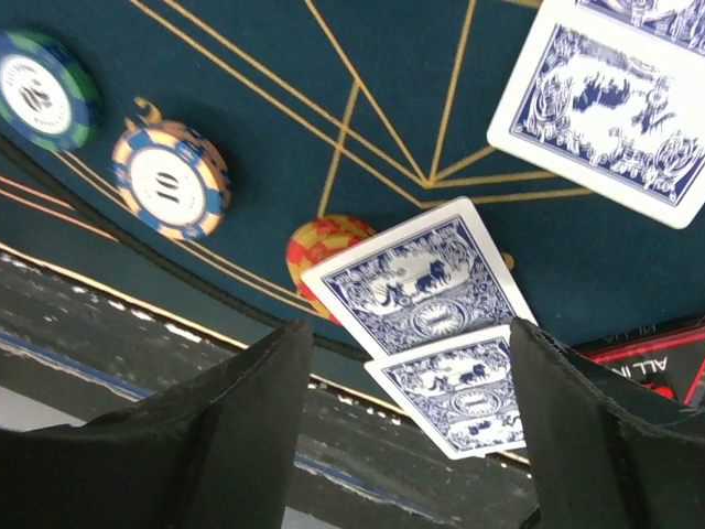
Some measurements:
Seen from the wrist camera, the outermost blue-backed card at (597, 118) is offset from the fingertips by 5 cm right.
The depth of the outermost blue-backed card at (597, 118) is 13 cm.
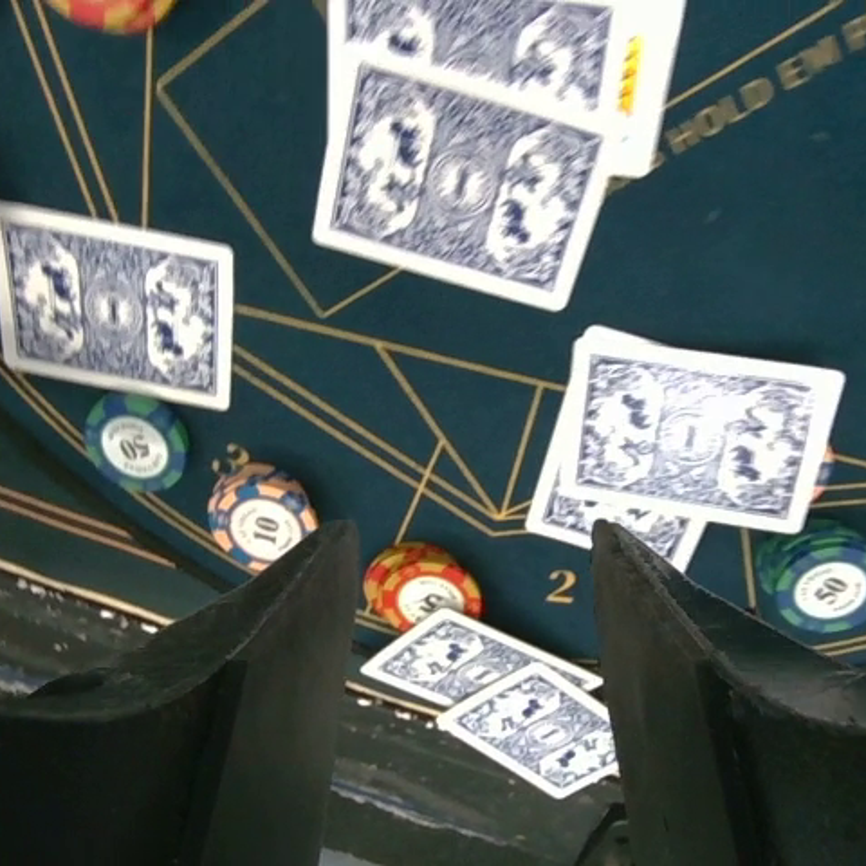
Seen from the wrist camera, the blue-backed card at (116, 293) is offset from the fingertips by 13 cm left.
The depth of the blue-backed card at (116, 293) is 28 cm.
